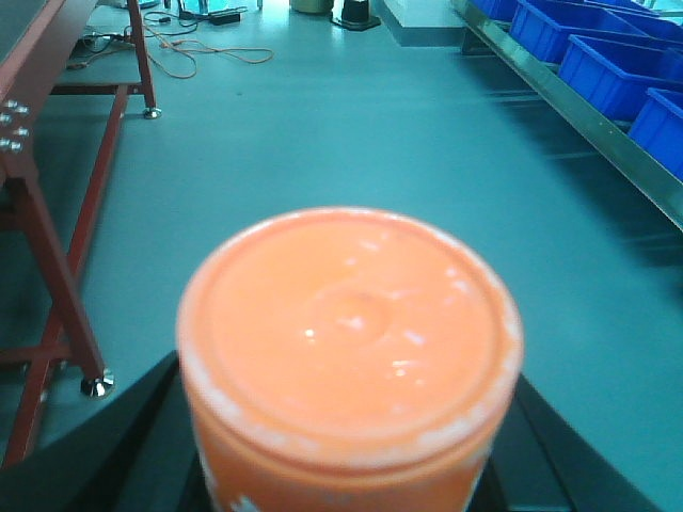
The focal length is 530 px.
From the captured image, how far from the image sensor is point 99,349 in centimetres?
135.5

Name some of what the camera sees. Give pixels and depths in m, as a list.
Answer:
- orange-lidded canister (351, 352): 0.081 m

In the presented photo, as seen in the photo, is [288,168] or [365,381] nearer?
[365,381]

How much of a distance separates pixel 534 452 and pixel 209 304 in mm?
56

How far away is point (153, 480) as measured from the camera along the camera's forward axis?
0.086 m

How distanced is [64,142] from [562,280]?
1861 millimetres

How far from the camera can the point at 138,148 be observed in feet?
6.725

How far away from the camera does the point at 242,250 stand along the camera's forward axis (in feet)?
0.307

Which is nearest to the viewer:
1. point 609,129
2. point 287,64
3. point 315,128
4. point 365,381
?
point 365,381

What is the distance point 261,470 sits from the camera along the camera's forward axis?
0.074 metres

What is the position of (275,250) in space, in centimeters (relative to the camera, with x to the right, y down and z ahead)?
(-1.0, 0.3, 9.5)

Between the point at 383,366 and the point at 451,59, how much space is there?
3.033 m

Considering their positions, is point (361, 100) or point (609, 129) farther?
point (361, 100)

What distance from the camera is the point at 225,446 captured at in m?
0.076

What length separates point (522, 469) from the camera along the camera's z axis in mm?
81

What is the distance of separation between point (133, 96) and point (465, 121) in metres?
1.478

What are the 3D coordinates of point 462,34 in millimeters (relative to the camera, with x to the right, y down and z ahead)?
(734, -1099, 2940)

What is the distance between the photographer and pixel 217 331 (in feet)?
0.272
